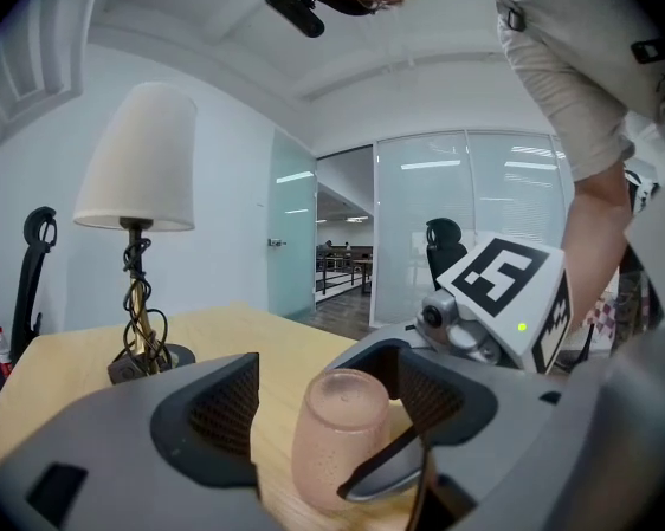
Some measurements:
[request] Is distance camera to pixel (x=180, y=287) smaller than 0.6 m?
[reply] no
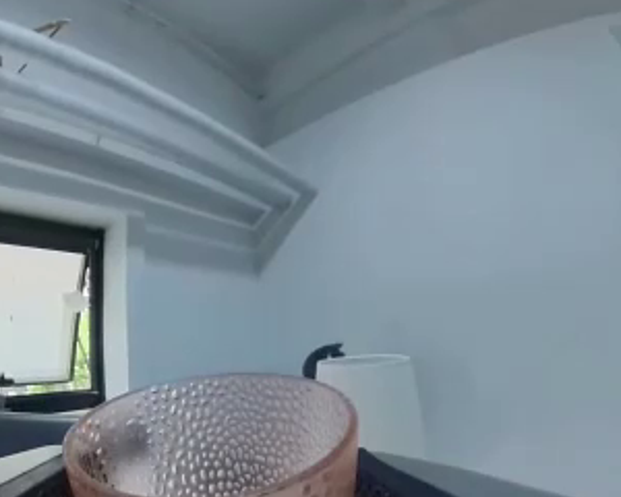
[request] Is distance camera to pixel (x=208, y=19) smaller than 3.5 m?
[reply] yes
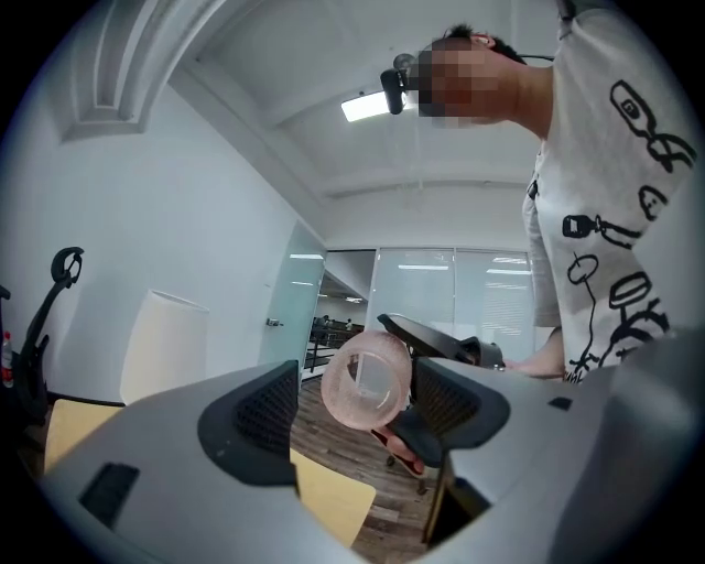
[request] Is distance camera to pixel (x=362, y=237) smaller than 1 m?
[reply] no
